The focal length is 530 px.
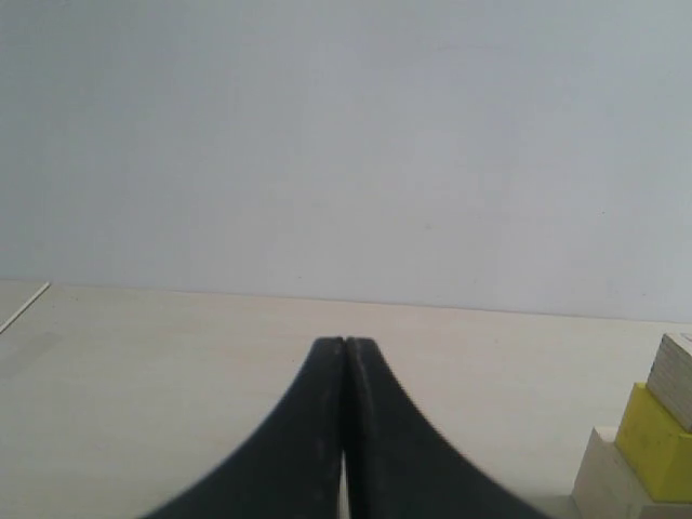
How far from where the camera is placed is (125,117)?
0.669 metres

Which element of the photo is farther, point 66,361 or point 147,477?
point 66,361

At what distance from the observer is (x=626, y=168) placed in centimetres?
69.9

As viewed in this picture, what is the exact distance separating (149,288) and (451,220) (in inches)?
17.23

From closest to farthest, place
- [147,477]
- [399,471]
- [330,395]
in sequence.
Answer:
[399,471]
[330,395]
[147,477]

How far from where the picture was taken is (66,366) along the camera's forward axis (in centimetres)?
59.6

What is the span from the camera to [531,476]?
0.499m

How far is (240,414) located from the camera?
0.544 meters

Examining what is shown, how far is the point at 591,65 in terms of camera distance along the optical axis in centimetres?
64.6

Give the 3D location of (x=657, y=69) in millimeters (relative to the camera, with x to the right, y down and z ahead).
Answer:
(379, -200, 650)

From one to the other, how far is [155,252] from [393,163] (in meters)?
0.351

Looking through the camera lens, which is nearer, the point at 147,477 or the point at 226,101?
the point at 147,477

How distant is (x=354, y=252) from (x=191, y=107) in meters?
0.285

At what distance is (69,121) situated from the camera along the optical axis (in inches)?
26.43

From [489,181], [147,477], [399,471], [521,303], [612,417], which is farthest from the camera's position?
[521,303]

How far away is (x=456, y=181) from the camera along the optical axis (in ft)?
2.310

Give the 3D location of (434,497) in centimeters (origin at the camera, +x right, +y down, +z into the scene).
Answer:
(1.0, 3.0, 6.2)

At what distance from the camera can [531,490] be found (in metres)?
0.484

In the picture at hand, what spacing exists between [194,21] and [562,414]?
0.607 metres

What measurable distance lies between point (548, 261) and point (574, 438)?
0.885ft

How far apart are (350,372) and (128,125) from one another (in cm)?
65.8

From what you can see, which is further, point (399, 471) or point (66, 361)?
point (66, 361)

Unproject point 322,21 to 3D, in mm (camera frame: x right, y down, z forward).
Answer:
(-25, -250, 623)
